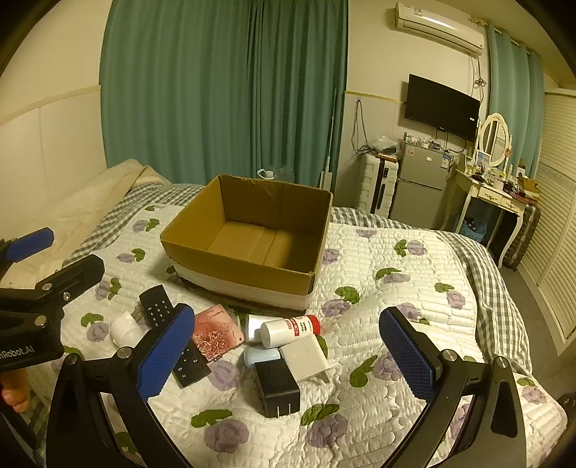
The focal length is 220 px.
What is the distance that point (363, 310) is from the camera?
0.29 meters

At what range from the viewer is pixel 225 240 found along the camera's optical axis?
42.4 centimetres

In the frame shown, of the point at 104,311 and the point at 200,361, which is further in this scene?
the point at 104,311

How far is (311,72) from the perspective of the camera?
164.3cm

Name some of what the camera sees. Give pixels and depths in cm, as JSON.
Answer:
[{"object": "black charger", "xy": [277, 389], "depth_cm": 18.4}, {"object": "black remote", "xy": [158, 310], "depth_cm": 25.2}, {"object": "floral quilt", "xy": [396, 288], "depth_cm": 30.7}, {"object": "empty cardboard box", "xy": [238, 266], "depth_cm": 26.0}, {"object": "pink card case", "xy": [216, 333], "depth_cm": 26.9}, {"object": "red cap", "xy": [315, 324], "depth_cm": 28.5}]

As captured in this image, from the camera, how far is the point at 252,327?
282 millimetres

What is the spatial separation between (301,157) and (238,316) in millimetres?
2028

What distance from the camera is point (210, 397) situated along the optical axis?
8.13 inches

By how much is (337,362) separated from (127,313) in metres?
0.28

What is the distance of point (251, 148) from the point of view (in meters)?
2.17

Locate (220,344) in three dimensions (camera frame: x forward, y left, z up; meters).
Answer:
(0.261, 0.088, -0.135)

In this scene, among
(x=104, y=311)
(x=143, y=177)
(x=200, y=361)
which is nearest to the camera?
(x=200, y=361)

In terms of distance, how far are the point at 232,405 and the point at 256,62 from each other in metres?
2.44

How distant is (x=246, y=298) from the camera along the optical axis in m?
0.31

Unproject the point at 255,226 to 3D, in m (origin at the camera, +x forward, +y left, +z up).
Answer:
(0.453, 0.066, 0.031)

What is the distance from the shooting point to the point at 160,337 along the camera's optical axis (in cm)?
7.1

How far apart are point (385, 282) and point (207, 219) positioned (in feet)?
1.08

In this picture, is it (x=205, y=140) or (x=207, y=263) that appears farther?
(x=205, y=140)
